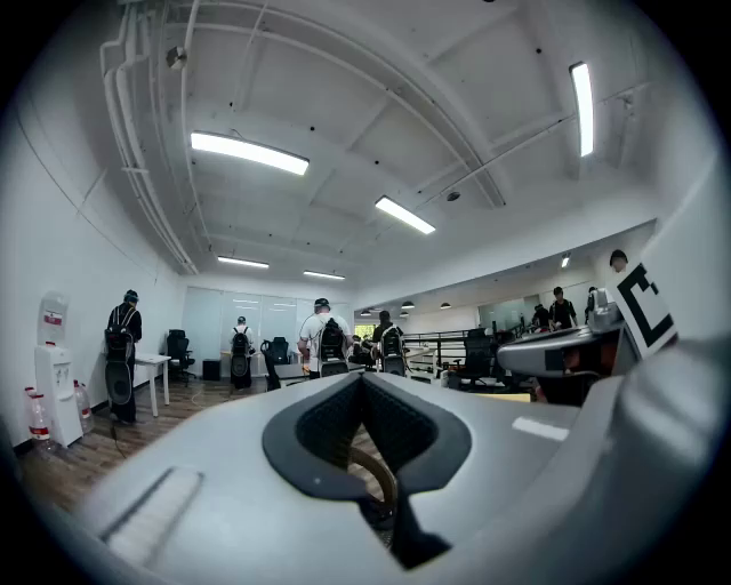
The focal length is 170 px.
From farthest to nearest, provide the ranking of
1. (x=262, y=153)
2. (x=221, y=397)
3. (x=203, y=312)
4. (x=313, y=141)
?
1. (x=203, y=312)
2. (x=221, y=397)
3. (x=313, y=141)
4. (x=262, y=153)

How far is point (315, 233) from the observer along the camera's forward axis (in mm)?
4451

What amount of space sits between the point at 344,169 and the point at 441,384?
4425 millimetres

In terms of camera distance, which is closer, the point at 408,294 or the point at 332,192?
the point at 332,192

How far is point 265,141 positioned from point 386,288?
4710 millimetres

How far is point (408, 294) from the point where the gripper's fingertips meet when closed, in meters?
4.761

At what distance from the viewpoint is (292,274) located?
5.610 m

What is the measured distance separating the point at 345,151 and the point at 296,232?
8.670 feet

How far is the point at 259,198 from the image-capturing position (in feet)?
9.687

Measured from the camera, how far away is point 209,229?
10.995 ft

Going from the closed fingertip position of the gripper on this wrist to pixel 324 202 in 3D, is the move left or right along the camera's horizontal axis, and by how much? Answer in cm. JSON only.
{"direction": "left", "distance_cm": 77.0}

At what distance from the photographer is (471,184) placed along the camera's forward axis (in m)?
2.584

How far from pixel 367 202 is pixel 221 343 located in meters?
5.152

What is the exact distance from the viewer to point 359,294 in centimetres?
663.6

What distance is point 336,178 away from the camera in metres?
2.738

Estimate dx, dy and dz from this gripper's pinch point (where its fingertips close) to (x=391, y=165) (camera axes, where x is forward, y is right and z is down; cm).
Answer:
(234.6, 48.8, -210.7)

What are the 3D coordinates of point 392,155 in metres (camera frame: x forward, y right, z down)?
(2.279, 0.489, -2.095)

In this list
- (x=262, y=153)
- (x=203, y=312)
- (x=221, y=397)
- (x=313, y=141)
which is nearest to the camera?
(x=262, y=153)

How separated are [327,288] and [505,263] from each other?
17.802 feet

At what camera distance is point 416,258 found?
4558 millimetres

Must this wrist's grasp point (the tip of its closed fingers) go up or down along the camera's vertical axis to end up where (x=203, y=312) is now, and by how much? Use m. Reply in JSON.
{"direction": "down", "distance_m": 0.581}

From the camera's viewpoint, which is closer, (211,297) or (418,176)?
(418,176)

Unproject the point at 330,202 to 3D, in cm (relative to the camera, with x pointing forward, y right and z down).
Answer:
(336.4, -64.1, -182.3)

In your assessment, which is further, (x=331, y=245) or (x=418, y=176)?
(x=331, y=245)

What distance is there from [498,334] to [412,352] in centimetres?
179.2

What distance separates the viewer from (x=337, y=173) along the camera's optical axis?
2.620 meters

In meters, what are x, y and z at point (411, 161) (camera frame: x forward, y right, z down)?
(2.372, 0.826, -2.089)
